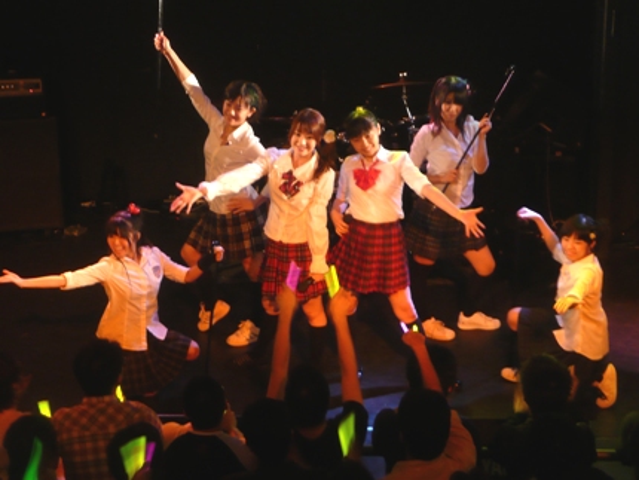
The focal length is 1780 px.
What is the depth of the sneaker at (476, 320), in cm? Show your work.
Opposite edges: (457, 320), (500, 321)
Actual size across the line of sight: about 24.8 cm
Apparent size = sqrt((500 - 457)^2 + (321 - 320)^2) = 43 px
Depth = focal length * actual size / apparent size = 1780 * 24.8 / 43 = 1026.6 cm
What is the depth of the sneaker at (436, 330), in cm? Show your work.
Opposite edges: (422, 322), (454, 338)
Actual size across the line of sight: about 20.2 cm
Apparent size = sqrt((454 - 422)^2 + (338 - 322)^2) = 36 px
Depth = focal length * actual size / apparent size = 1780 * 20.2 / 36 = 998.8 cm
